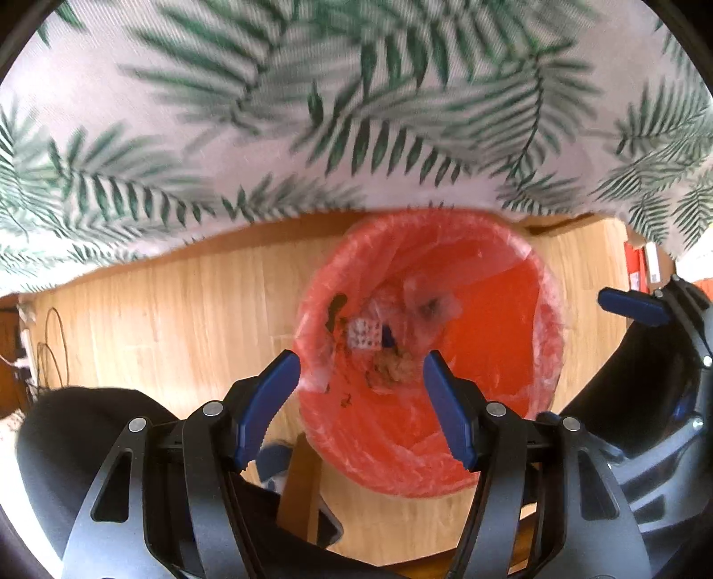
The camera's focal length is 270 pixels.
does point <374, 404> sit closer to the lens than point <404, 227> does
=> no
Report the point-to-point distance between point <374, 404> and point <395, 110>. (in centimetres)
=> 37.1 centimetres
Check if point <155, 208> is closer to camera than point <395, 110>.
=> no
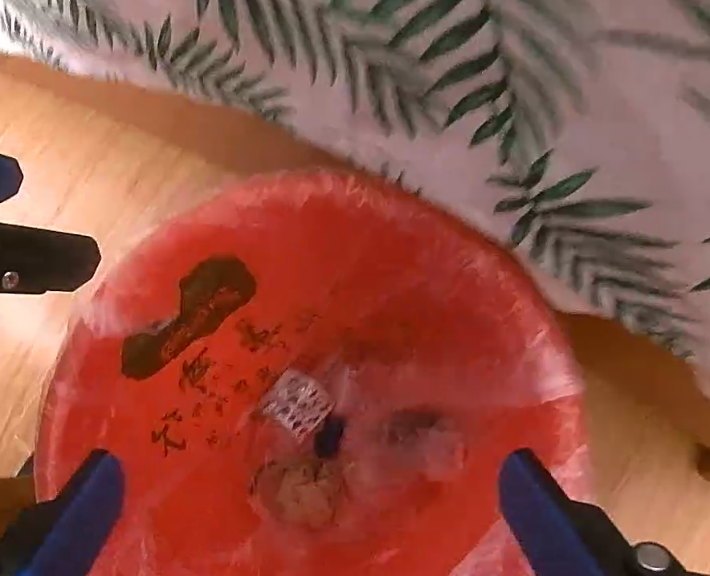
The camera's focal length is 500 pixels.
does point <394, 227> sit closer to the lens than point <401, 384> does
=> yes
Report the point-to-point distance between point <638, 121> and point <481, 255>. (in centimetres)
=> 13.7 centimetres
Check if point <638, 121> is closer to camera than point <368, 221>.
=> yes
